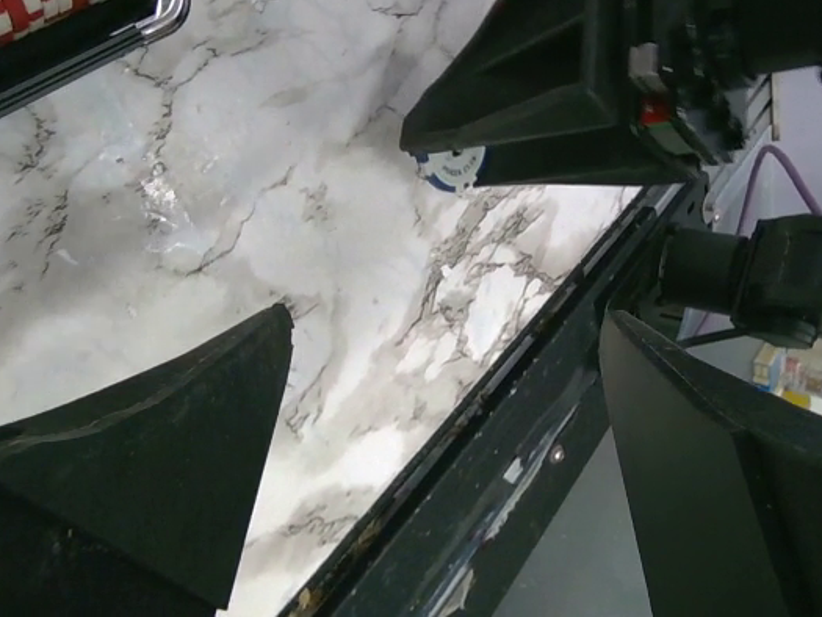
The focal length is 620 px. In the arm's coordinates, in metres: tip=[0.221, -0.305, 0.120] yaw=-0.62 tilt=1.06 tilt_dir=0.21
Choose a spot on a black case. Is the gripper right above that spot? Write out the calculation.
Black case: at (19, 72)
Going straight down, the gripper lands at: (227, 271)
Gap right in the image ≈ -0.064 m
Gap up in the image ≈ 0.060 m
Image right, in the arm's axes = (cos(yaw), sin(yaw)) = (cos(-0.62), sin(-0.62)) = (0.814, -0.581)
Image up, in the arm's axes = (-sin(yaw), cos(yaw)) = (0.581, 0.814)
Move = gap right * image right + gap up * image up = -0.064 * (0.814, -0.581) + 0.060 * (0.581, 0.814) = (-0.017, 0.086) m
Target = tip + move = (0.221, -0.305) + (-0.017, 0.086) = (0.204, -0.219) m
Distance to move = sqrt((-0.017)^2 + 0.086^2) = 0.088 m
Lined up (within 0.02 m)? 0.088 >= 0.02, so no
